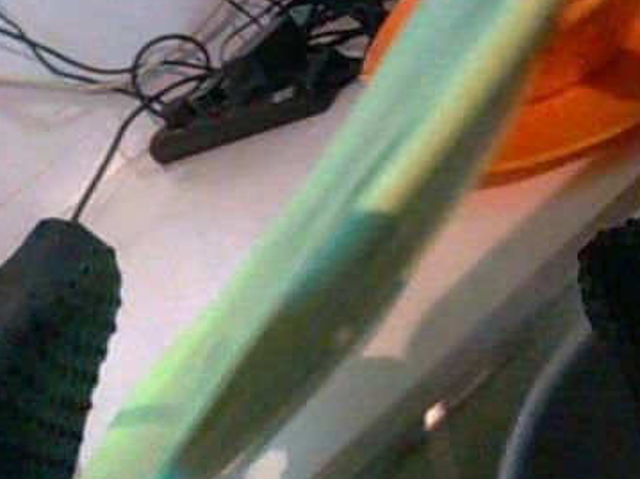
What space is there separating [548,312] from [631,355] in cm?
18.2

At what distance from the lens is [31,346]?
0.073 metres

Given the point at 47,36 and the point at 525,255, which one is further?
the point at 47,36

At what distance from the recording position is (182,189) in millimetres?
666

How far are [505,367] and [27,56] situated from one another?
0.667m

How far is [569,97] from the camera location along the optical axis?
0.362 meters

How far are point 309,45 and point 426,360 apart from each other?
0.427 metres

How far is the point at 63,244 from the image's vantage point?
0.298 ft

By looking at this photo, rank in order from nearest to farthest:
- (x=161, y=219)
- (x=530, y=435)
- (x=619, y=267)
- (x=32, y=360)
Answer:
1. (x=32, y=360)
2. (x=619, y=267)
3. (x=530, y=435)
4. (x=161, y=219)

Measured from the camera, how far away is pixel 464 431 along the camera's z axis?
247 mm

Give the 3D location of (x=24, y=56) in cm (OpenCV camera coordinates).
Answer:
(-31.8, -19.8, 74.6)

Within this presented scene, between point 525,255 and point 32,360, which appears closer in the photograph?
point 32,360

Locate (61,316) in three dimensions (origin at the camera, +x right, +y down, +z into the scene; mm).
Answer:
(-29, 8, 80)

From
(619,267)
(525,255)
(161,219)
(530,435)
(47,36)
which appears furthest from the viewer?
(47,36)

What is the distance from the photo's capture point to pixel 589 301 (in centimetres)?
9.8

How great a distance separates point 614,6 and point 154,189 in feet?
1.651

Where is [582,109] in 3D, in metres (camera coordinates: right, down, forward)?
(0.127, -0.064, 0.342)

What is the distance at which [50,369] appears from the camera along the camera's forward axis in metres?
0.076

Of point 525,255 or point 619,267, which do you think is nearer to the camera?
point 619,267

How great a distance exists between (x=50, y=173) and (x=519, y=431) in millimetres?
680

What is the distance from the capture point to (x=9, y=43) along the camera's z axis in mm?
736

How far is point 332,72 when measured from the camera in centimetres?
60.2

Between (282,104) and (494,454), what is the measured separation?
16.80 inches
